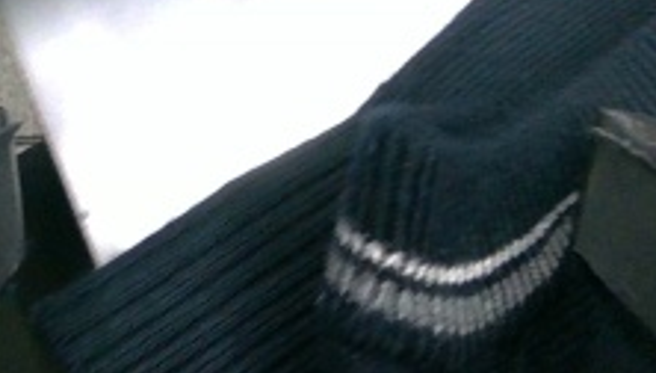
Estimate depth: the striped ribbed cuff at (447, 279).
8.7 cm
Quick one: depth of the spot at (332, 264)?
9.0 cm
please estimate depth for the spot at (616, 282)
8.8 cm
